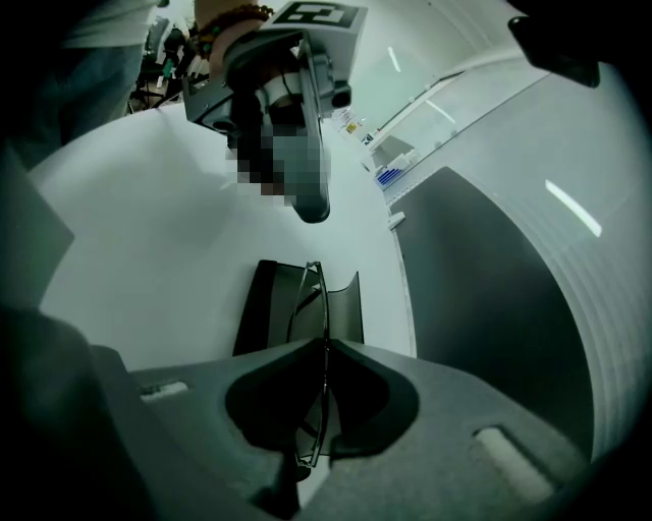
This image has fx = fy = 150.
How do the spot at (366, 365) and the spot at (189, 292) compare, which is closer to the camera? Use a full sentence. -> Weighing the spot at (366, 365) against the spot at (189, 292) for camera distance, the nearer is the spot at (366, 365).
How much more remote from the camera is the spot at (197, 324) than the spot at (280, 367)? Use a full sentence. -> Along the optical axis, the spot at (197, 324) is offset behind the spot at (280, 367) by 44 mm.
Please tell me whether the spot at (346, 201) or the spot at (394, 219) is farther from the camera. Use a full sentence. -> Between the spot at (346, 201) and the spot at (394, 219), the object deeper in the scene is the spot at (394, 219).
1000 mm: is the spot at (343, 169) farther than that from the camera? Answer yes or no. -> no
